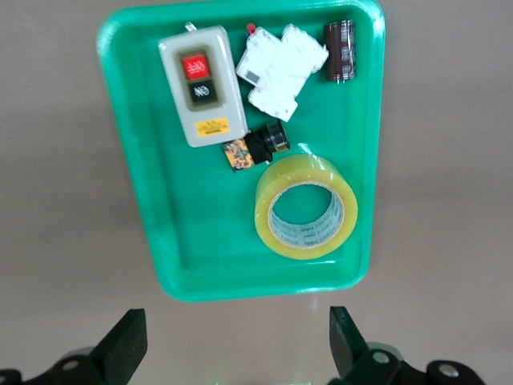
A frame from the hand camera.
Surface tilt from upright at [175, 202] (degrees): 88°
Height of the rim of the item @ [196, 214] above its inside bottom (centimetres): 2.9 cm
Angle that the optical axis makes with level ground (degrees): 66°
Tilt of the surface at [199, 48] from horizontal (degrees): 10°
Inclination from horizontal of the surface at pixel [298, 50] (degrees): 2°
